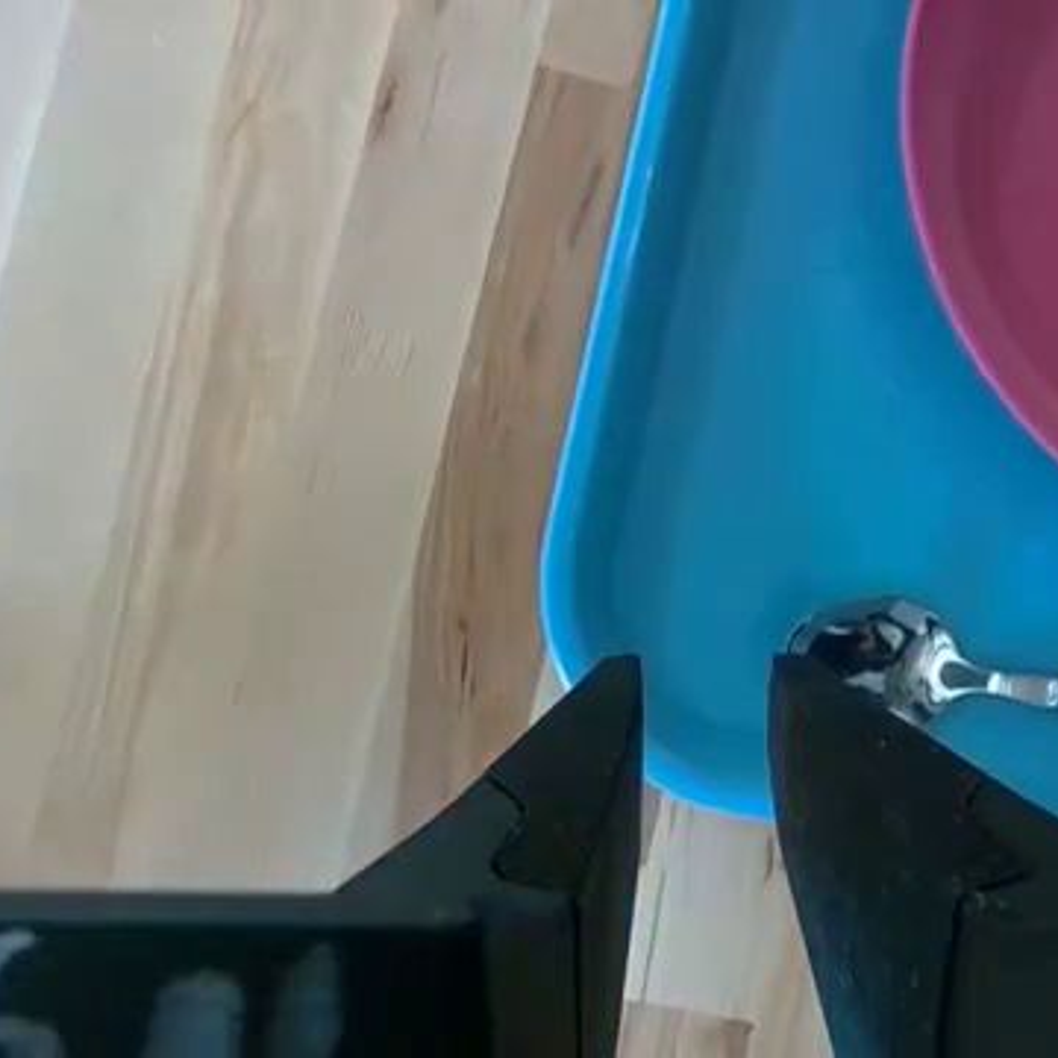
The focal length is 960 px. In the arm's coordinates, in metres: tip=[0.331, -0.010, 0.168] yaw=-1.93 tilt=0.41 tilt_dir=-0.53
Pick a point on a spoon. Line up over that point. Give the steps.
Spoon: at (880, 642)
Where the gripper would land: (624, 636)
Gap right in the picture: about 0.074 m
Gap up in the picture: about -0.002 m
Picture right, in the arm's axes = (cos(yaw), sin(yaw)) = (cos(-1.93), sin(-1.93)) = (-0.352, -0.936)
Picture up, in the arm's axes = (-sin(yaw), cos(yaw)) = (0.936, -0.352)
Move = gap right * picture right + gap up * picture up = 0.074 * (-0.352, -0.936) + (-0.002) * (0.936, -0.352) = (-0.028, -0.069) m
New position = tip + move = (0.331, -0.010) + (-0.028, -0.069) = (0.303, -0.079) m
Distance to move = sqrt((-0.028)^2 + (-0.069)^2) = 0.074 m
Lined up to begin with (within 0.02 m)? 0.074 >= 0.02, so no
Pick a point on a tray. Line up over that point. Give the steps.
Tray: at (803, 468)
Where the gripper would land: (624, 636)
Gap right in the picture: about 0.056 m
Gap up in the picture: about 0.051 m
Picture right, in the arm's axes = (cos(yaw), sin(yaw)) = (cos(-1.93), sin(-1.93)) = (-0.352, -0.936)
Picture up, in the arm's axes = (-sin(yaw), cos(yaw)) = (0.936, -0.352)
Move = gap right * picture right + gap up * picture up = 0.056 * (-0.352, -0.936) + 0.051 * (0.936, -0.352) = (0.028, -0.070) m
New position = tip + move = (0.331, -0.010) + (0.028, -0.070) = (0.359, -0.080) m
Distance to move = sqrt(0.028^2 + (-0.070)^2) = 0.075 m
Lined up to begin with (within 0.02 m)? 0.075 >= 0.02, so no
